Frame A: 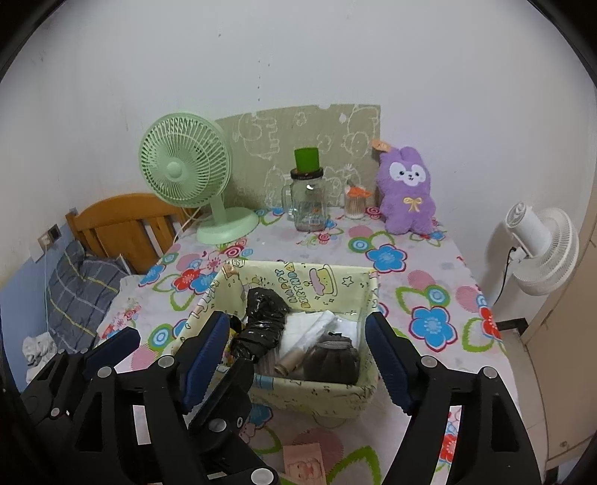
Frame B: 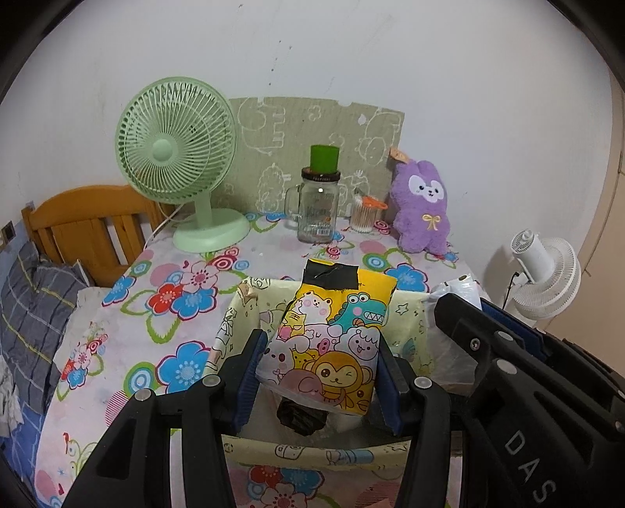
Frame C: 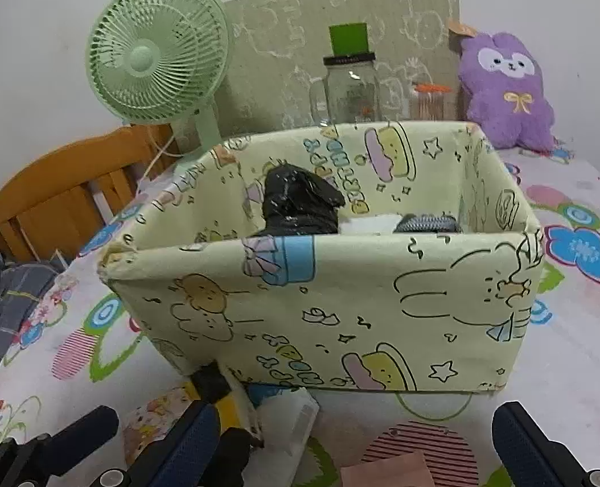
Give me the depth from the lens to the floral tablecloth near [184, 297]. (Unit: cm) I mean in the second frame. 32.9 centimeters.
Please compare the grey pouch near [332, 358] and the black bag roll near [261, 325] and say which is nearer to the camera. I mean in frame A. The grey pouch.
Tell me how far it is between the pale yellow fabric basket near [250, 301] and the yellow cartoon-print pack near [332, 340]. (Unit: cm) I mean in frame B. 14.1 centimeters.
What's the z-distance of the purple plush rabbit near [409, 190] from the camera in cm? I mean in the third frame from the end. 45.1 centimeters.
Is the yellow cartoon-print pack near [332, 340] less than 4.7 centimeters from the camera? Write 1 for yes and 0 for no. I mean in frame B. 0
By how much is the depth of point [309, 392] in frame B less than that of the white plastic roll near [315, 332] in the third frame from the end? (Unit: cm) 15.5 centimeters.
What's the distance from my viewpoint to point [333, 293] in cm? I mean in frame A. 28.6 centimeters.
